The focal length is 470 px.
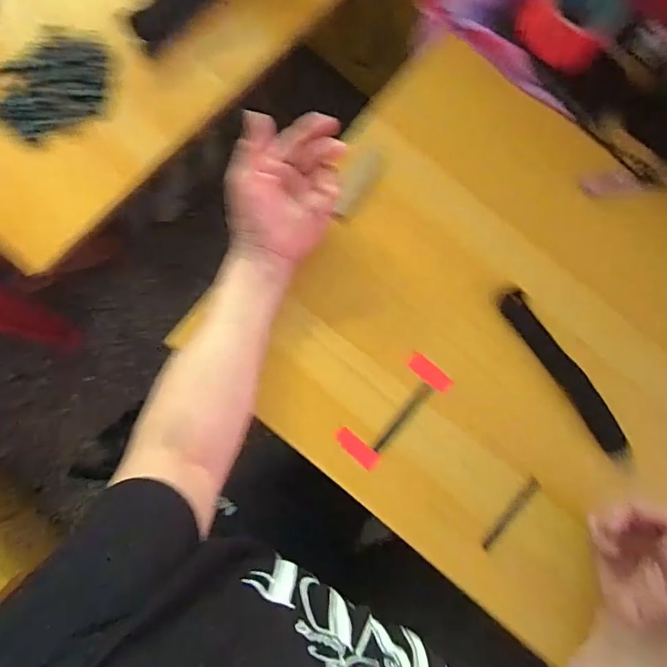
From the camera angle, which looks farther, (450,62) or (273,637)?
(450,62)

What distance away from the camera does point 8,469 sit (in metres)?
0.868

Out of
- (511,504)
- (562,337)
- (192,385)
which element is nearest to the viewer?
(192,385)

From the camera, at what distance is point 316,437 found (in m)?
0.457

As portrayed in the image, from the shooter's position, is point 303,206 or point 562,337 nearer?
point 303,206

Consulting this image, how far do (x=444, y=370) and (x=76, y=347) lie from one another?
2.783ft

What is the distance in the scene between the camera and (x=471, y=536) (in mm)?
455

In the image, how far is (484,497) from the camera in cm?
46.7

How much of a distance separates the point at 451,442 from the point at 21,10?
0.711 m

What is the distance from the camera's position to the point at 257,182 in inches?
16.26

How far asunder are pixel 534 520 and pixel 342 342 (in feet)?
0.850

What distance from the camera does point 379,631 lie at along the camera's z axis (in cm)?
35.9

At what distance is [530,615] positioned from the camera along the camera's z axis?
45.1 cm

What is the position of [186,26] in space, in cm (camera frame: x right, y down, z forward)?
(-17.3, -36.2, 55.6)

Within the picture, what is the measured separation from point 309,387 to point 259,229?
0.516 ft

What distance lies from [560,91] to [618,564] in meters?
0.482

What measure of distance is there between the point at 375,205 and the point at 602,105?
32.0 centimetres

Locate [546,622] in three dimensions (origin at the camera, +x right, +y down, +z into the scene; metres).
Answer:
(0.205, 0.277, 0.453)

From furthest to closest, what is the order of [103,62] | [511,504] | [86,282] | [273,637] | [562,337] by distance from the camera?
[86,282]
[562,337]
[103,62]
[511,504]
[273,637]

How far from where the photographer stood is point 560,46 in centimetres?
50.2

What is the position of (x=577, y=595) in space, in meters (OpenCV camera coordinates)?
(0.236, 0.254, 0.457)

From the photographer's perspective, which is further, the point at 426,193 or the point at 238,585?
the point at 426,193

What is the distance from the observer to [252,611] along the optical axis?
0.984 feet
